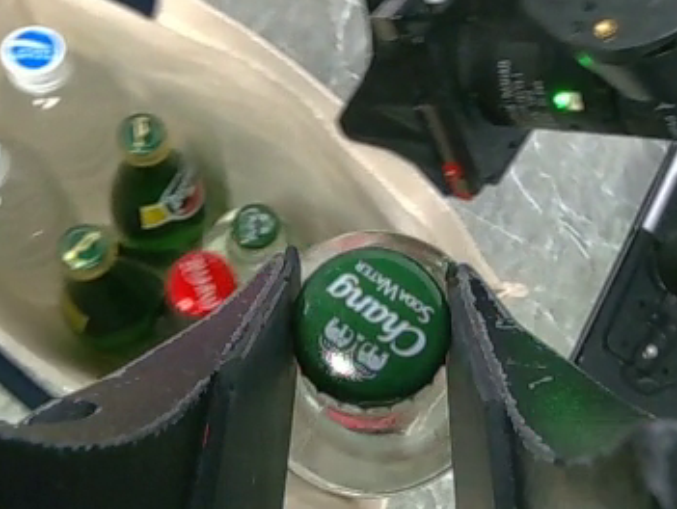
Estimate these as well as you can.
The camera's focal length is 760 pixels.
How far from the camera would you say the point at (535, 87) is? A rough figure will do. 25 cm
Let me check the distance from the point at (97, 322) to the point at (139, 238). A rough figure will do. 6 cm
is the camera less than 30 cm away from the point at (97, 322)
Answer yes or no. No
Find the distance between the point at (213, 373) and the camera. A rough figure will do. 9 cm
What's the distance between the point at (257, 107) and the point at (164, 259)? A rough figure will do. 14 cm
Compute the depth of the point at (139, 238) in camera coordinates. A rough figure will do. 50 cm
